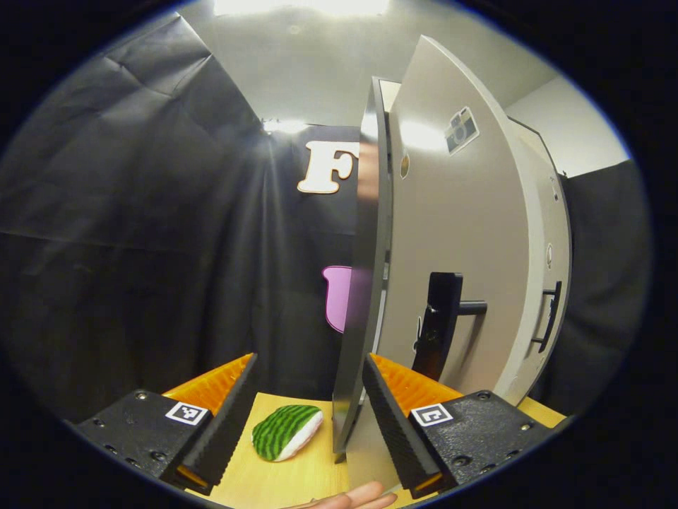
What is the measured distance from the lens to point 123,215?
257mm

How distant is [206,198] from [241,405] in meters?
0.638

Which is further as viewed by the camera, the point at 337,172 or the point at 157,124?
the point at 337,172

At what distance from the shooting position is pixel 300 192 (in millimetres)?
868

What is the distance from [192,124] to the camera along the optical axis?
0.397m

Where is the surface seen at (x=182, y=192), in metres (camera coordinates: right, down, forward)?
(-0.377, -0.176, 0.435)

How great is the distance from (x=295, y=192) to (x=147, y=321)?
74.0 centimetres

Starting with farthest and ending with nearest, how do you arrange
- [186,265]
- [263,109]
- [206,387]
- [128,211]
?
[263,109] > [186,265] > [128,211] > [206,387]

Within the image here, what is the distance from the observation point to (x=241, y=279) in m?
0.803

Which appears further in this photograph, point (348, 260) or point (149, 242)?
point (348, 260)

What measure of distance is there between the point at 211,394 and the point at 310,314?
2.748 ft

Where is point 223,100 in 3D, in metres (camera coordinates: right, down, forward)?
(-0.356, -0.583, 0.498)

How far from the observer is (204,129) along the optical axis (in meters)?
0.456

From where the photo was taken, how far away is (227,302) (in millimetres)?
742

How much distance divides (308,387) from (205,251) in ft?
2.735

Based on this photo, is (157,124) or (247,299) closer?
(157,124)

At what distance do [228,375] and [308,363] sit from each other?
3.033ft

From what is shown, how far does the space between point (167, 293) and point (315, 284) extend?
0.563 metres

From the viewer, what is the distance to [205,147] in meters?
0.486

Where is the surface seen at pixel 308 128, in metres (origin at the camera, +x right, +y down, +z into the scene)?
(-0.121, -0.651, 0.870)

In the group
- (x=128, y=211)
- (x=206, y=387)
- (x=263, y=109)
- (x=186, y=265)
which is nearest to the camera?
(x=206, y=387)

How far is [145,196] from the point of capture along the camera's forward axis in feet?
1.021

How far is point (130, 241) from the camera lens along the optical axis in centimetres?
28.5
